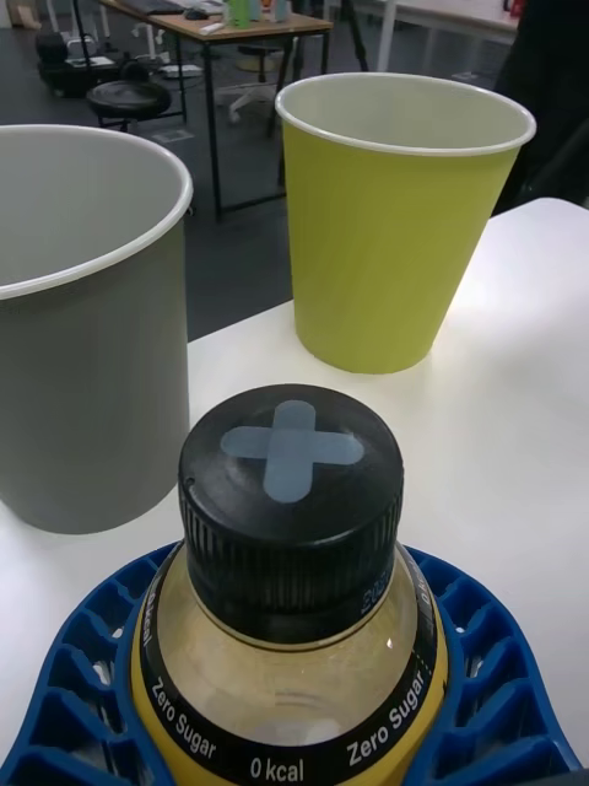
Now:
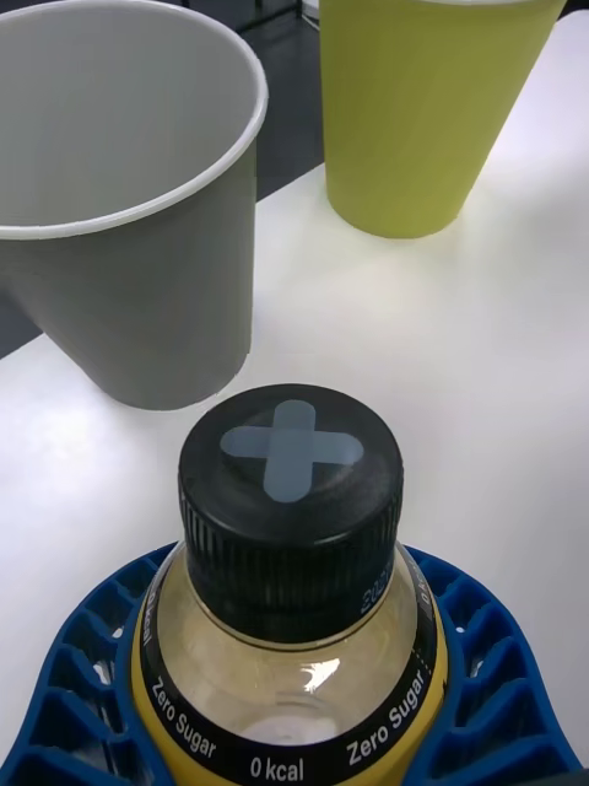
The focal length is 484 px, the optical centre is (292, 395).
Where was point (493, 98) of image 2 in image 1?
[448, 241]
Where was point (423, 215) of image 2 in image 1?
[390, 350]
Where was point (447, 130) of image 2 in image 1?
[404, 268]
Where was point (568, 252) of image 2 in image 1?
[545, 396]
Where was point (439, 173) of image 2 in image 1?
[402, 309]
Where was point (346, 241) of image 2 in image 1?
[311, 371]
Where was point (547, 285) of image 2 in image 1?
[523, 428]
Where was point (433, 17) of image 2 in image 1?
[378, 163]
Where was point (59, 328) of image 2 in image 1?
out of view
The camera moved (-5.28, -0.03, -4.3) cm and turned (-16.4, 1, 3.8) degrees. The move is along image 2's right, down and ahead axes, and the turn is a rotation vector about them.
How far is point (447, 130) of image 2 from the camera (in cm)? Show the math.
Same point in image 1: (404, 268)
Lens distortion: small
Corrected for the turn = (404, 268) rotated by (16.4, -1, -3.8) degrees = (394, 96)
Shift in x = 394 - 447 = -53 px
Pixels from centre = 394 - 292 = 102 px
Depth = (focal length · move right - pixels from centre · move ahead) / shift = (484 · (-5.28) - 102 · (-4.3)) / (-53) = (-2555.52 - (-438.6)) / (-53) = -2116.92 / (-53) = 39.9 cm
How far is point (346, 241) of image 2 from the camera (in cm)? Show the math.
Same point in image 1: (311, 371)
Lens distortion: small
Corrected for the turn = (311, 371) rotated by (16.4, -1, -3.8) degrees = (297, 225)
Shift in x = 297 - 346 = -49 px
Pixels from centre = 297 - 292 = 5 px
Depth = (focal length · move right - pixels from centre · move ahead) / shift = (484 · (-5.28) - 5 · (-4.3)) / (-49) = (-2555.52 - (-21.5)) / (-49) = -2534.02 / (-49) = 51.7 cm
